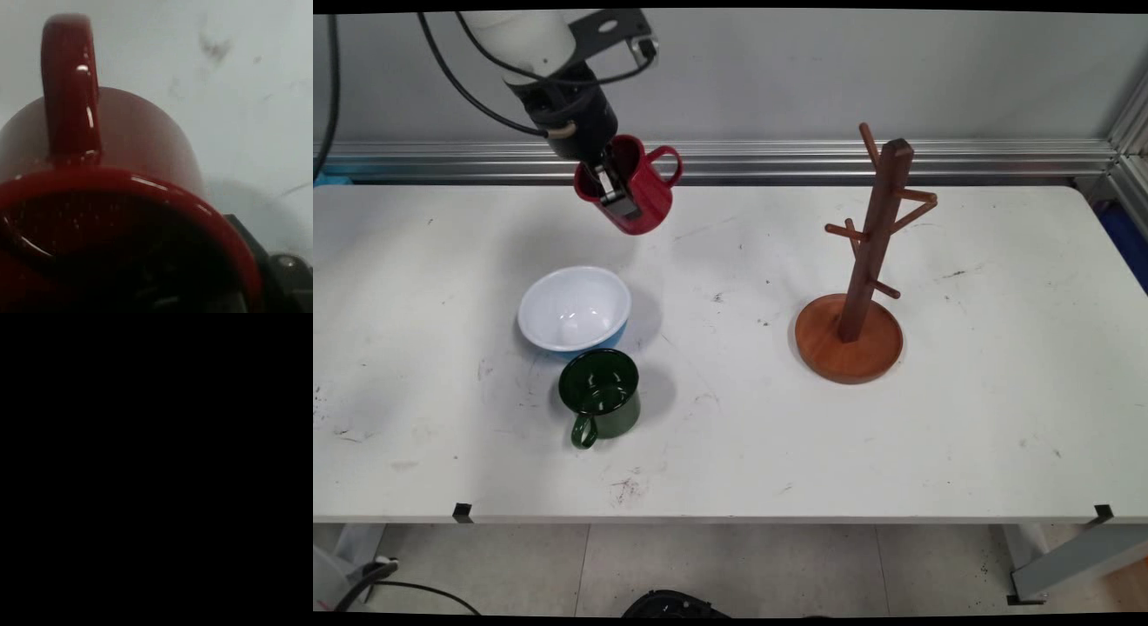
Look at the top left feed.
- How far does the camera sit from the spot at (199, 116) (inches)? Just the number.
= 14.7
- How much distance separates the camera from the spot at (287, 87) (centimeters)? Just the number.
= 37.4
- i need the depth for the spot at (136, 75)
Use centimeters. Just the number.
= 37.2
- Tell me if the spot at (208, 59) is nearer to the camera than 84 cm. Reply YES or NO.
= YES
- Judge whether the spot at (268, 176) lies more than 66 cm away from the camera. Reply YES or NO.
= NO
